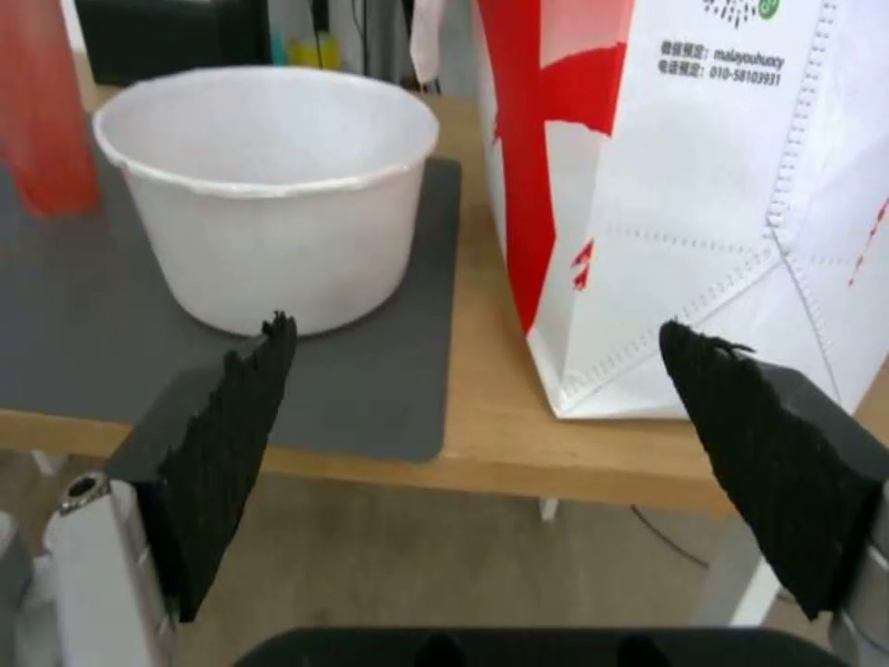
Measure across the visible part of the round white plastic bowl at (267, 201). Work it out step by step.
Actual size ≈ 17.6 cm
Endpoints: (134, 201), (418, 201)
Size in the image = 418 - 134 = 284 px
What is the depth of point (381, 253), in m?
0.313
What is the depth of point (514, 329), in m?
0.346
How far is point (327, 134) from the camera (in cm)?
43.7
